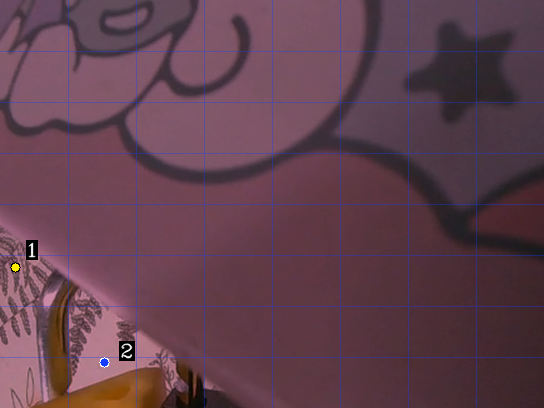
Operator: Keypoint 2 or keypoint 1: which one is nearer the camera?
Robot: Keypoint 2.
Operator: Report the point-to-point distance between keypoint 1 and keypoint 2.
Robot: Approximately 5.1 centimeters.
